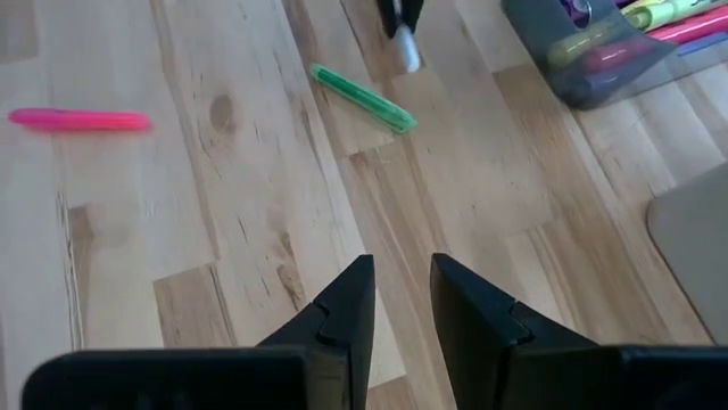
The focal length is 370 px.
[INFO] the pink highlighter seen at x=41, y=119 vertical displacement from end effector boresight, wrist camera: Up: 24 mm.
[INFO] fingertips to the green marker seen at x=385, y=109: Left: 1 mm / up: 28 mm / forward: 171 mm.
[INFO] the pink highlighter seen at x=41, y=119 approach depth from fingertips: 159 mm.
